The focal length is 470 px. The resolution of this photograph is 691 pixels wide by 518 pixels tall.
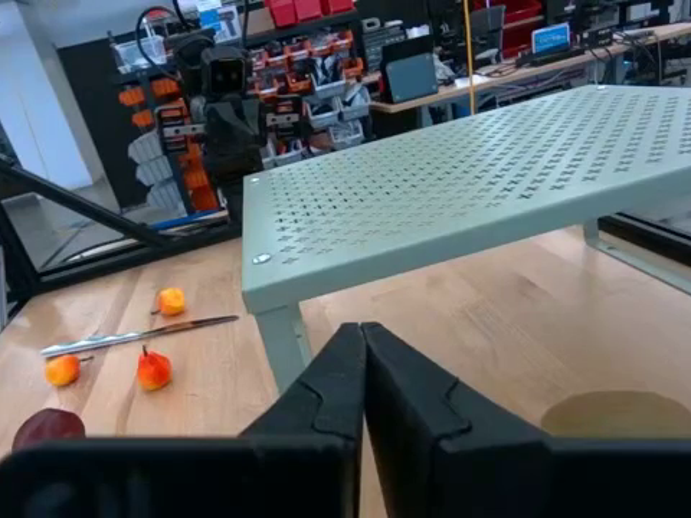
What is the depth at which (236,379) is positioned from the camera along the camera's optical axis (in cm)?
39.4

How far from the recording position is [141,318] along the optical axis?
1.773 ft

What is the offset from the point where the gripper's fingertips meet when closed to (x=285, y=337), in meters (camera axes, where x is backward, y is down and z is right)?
(-0.095, 0.015, -0.029)

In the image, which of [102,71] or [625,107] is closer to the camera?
[625,107]

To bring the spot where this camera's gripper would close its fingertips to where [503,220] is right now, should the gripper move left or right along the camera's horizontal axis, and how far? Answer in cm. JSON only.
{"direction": "right", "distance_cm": 6.4}

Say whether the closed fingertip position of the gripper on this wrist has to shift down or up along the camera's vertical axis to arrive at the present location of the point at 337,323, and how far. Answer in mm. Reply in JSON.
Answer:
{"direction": "down", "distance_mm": 42}

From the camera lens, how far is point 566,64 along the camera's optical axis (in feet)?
8.285

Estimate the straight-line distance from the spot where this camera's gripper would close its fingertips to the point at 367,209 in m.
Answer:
0.145

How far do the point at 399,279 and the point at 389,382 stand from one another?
1.392ft

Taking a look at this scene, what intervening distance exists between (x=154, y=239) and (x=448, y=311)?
49.6 centimetres

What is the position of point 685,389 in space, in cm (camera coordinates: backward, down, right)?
(-29.1, 7.8, 20.4)

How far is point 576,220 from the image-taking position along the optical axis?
0.208 m

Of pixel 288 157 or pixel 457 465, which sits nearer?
pixel 457 465

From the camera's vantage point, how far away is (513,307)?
40.8 cm

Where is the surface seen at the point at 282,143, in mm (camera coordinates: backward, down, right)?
(-2402, -601, -329)

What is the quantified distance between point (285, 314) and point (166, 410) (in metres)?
0.233

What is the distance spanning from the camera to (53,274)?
0.710 meters

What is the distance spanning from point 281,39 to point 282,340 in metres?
2.289

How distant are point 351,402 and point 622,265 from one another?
43.9cm

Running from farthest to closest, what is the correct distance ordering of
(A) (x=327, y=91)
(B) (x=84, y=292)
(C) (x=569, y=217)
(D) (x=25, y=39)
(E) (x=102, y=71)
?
(D) (x=25, y=39) > (E) (x=102, y=71) > (A) (x=327, y=91) > (B) (x=84, y=292) > (C) (x=569, y=217)

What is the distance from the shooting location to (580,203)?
206 millimetres

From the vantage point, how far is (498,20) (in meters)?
3.990

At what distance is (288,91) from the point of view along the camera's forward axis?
2305 millimetres

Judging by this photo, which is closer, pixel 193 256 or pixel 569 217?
pixel 569 217

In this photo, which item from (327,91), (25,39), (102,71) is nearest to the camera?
(327,91)

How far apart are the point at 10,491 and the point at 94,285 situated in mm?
742

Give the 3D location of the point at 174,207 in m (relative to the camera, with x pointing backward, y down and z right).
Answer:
(-2.886, -0.324, -1.087)
